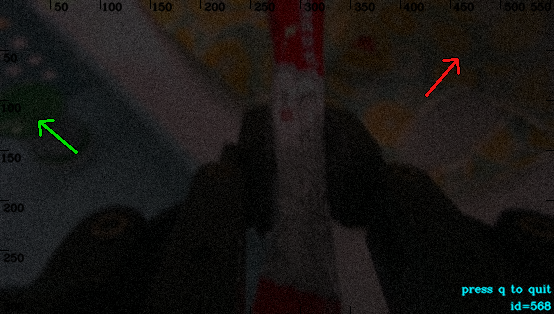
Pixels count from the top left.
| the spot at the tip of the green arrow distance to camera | 169 millimeters |
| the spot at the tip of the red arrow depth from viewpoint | 313 millimeters |
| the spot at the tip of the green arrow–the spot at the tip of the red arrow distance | 385 millimeters |
